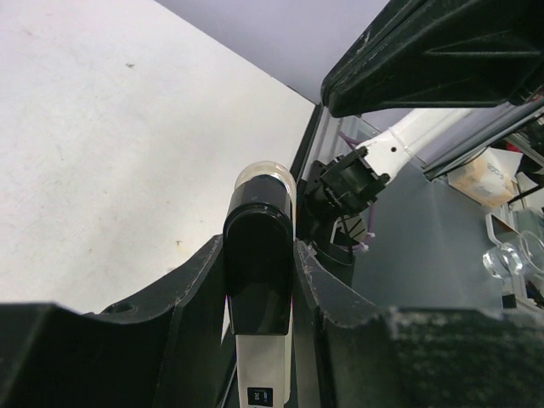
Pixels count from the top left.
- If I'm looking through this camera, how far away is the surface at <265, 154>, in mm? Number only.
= 586
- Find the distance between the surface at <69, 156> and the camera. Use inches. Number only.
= 17.1
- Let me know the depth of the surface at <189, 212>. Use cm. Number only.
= 47.4
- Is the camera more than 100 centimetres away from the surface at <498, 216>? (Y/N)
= N
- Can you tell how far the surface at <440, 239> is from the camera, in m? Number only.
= 0.694
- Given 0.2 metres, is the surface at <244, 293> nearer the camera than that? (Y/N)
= Y
